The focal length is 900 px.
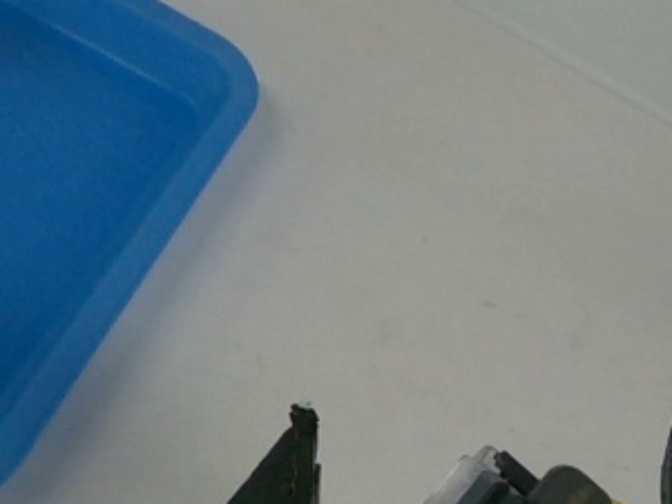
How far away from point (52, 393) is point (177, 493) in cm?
6.5

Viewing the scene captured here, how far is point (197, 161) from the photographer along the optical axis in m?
0.403

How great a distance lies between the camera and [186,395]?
0.378m

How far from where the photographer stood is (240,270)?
418 mm

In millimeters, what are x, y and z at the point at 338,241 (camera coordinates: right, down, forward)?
(1, -5, 445)

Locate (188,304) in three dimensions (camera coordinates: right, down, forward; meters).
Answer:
(-0.065, 0.023, 0.400)

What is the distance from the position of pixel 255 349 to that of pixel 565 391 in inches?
6.27

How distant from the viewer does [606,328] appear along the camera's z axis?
471 mm

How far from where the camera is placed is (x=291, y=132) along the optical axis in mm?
471

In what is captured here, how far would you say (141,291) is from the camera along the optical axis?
1.300 ft

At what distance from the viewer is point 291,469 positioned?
3.46 inches

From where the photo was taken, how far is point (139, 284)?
14.32 inches

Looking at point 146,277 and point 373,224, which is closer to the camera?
point 146,277

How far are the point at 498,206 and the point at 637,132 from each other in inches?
5.35

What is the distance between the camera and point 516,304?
0.461 metres

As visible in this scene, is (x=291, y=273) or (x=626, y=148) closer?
(x=291, y=273)

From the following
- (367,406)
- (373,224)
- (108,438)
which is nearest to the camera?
(108,438)

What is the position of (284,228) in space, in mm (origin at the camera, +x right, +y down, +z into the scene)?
(-25, -11, 438)

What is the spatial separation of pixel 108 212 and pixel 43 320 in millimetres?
60

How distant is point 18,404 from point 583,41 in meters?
0.423

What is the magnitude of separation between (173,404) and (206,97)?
0.520 feet

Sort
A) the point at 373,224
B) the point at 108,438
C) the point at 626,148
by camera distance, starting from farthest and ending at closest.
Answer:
the point at 626,148
the point at 373,224
the point at 108,438

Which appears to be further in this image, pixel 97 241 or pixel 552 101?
pixel 552 101
